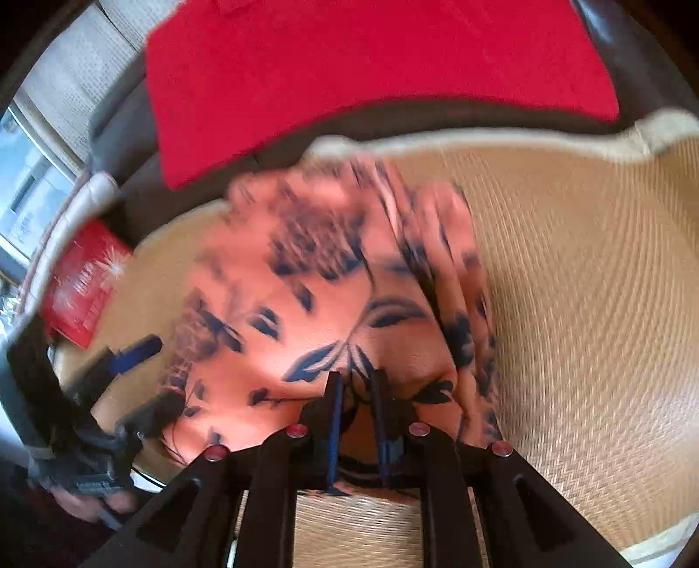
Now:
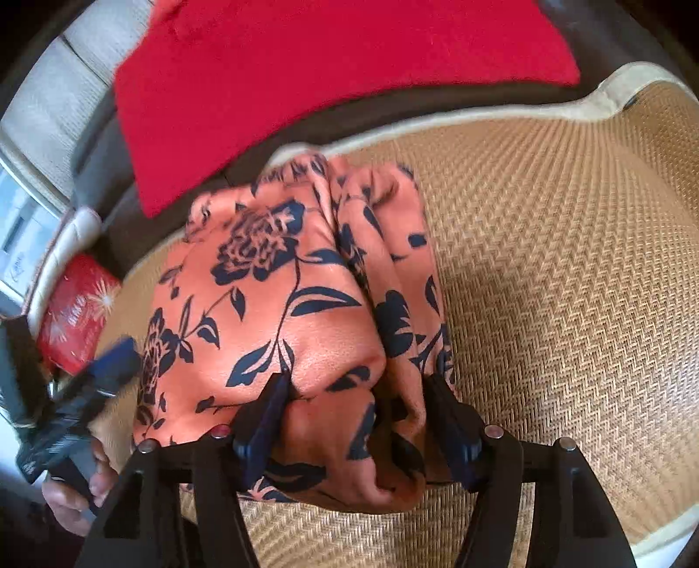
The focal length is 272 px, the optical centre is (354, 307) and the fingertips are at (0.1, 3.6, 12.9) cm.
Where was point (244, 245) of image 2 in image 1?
[300, 236]
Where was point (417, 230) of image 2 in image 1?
[471, 251]
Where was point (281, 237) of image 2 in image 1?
[345, 236]
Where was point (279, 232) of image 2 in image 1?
[342, 230]
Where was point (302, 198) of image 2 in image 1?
[366, 203]
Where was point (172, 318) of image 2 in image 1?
[213, 301]
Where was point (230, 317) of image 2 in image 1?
[290, 311]
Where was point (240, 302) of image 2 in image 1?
[305, 297]
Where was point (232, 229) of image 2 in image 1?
[281, 217]
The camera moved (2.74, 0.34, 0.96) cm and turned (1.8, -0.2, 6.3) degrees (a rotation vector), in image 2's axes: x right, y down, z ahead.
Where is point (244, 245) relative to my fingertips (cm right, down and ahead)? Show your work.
Same point in image 1: (300, 236)
Lens distortion: too large to triangulate
Depth: about 13.7 cm
Right of the camera: about -6.0 cm
Down from the camera: about -3.4 cm
From the fingertips = (right, down, depth) - fingertips = (-6.0, -3.4, 13.7) - (0.1, 3.6, 12.9) = (-6.1, -7.0, 0.8) cm
Between the fingers? no
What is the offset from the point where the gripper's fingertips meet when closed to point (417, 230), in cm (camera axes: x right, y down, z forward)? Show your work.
Same point in image 1: (471, 251)
Lens distortion: too large to triangulate
Depth: about 13.5 cm
Right of the camera: about 3.3 cm
Down from the camera: about -4.0 cm
From the fingertips = (right, down, depth) - fingertips = (3.3, -4.0, 13.5) - (0.1, 3.6, 12.9) = (3.2, -7.6, 0.6) cm
Between the fingers? no
